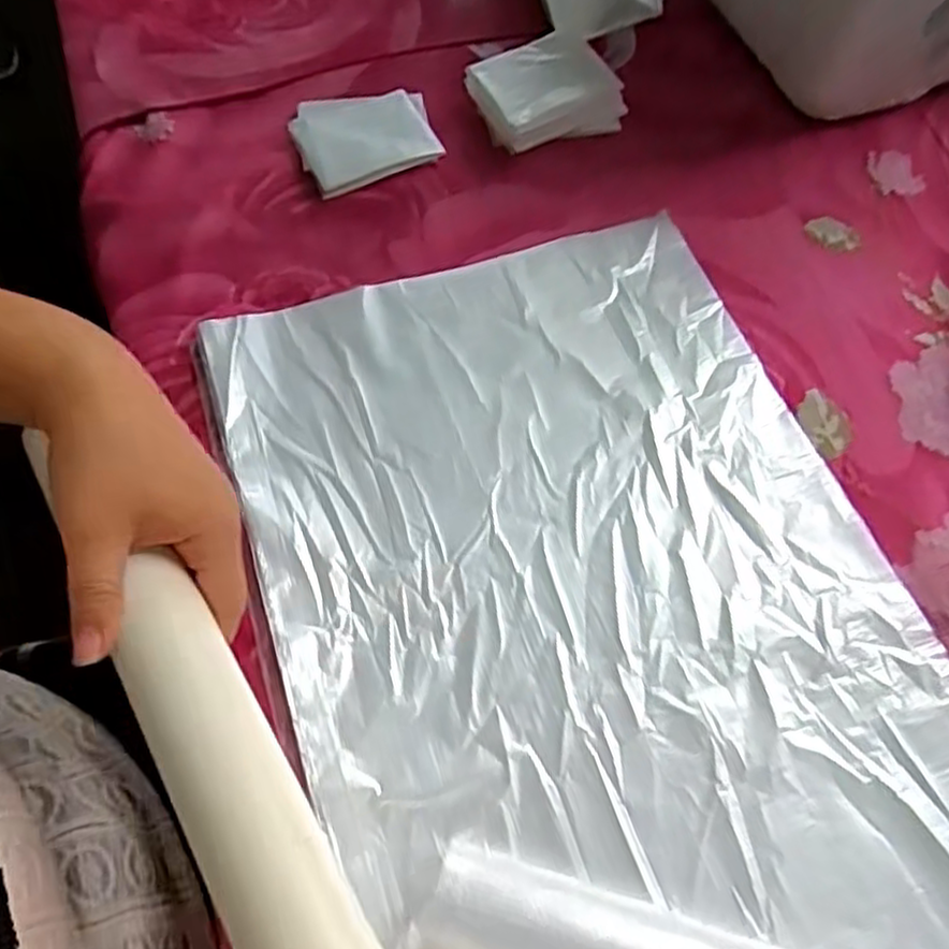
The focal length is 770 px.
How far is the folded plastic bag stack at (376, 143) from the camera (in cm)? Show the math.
Endpoints: (299, 155), (426, 110)
Actual size ≈ 8.9 cm
Size in the image = √((426 − 299)² + (155 − 110)²) = 135 px
Distance from the camera = focal length × actual size / size in the image = 770 × 8.9 / 135 = 50.8 cm
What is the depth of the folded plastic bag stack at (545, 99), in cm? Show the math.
Endpoints: (485, 123), (614, 72)
Actual size ≈ 9.3 cm
Size in the image = √((614 − 485)² + (123 − 72)²) = 139 px
Distance from the camera = focal length × actual size / size in the image = 770 × 9.3 / 139 = 51.5 cm
